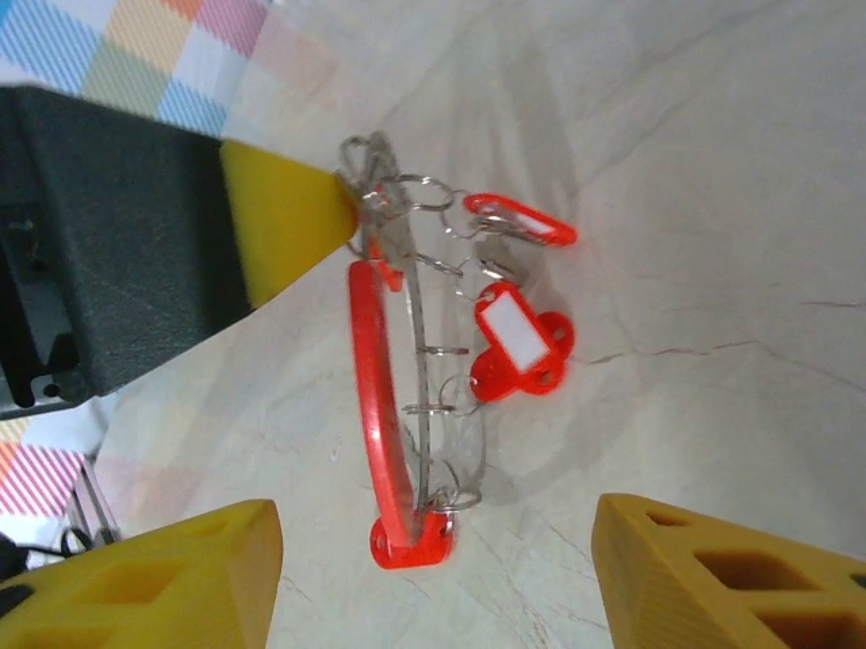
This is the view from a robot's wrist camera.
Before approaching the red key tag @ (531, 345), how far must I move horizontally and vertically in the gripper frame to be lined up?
Right 3.7 centimetres, down 2.1 centimetres
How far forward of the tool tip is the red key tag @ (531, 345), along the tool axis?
10.7 centimetres
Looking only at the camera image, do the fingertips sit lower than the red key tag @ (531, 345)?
Yes
